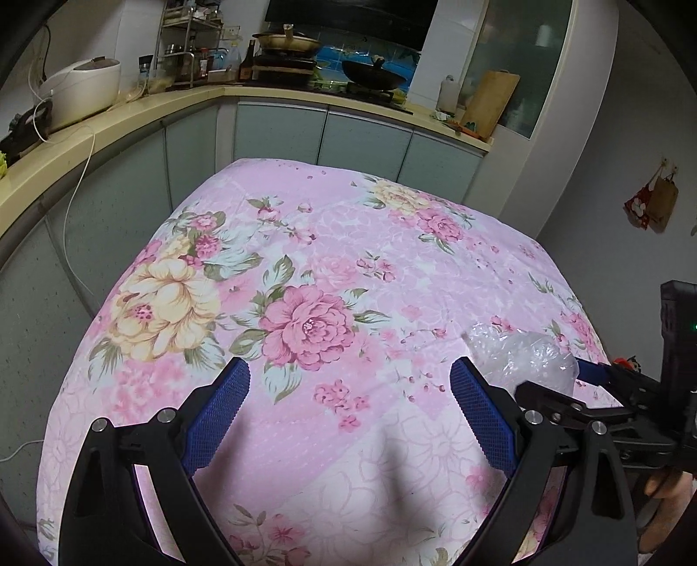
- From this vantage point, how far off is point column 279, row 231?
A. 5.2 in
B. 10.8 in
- B
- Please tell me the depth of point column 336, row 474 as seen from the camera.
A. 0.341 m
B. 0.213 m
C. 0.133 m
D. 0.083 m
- C
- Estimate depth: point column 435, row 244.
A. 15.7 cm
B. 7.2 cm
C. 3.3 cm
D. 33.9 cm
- D
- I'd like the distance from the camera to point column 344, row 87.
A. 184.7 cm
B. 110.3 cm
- B
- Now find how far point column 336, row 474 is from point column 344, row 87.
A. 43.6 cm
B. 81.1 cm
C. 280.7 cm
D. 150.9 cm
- D
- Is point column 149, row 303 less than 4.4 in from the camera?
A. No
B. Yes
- A
